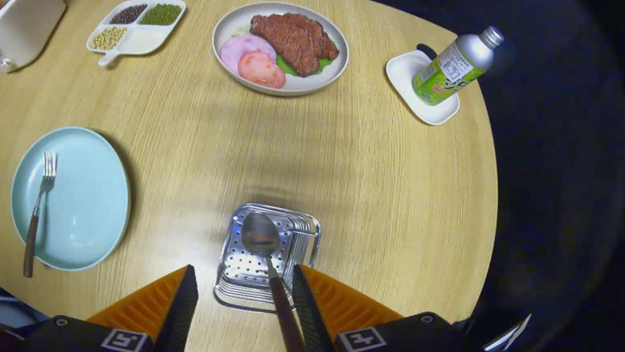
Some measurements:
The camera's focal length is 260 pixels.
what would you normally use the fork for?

it's used for picking up and eating food.

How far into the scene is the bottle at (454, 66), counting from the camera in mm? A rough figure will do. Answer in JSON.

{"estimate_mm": 300}

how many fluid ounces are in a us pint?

16 fluid ounces

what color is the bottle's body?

mostly green

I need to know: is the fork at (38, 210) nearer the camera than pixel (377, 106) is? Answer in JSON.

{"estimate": true}

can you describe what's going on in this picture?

a gripper with orange and black fingers is reaching over a light wood table, with a spoon resting on a metal rack below it. around the table there's a plate with a fork, a dish of food with tomato and onion slices, a divided dish of beans or grains, and a bottle on a small white tray.

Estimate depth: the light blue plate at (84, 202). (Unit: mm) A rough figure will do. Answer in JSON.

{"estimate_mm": 236}

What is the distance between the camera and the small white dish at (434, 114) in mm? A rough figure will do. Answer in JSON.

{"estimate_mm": 402}

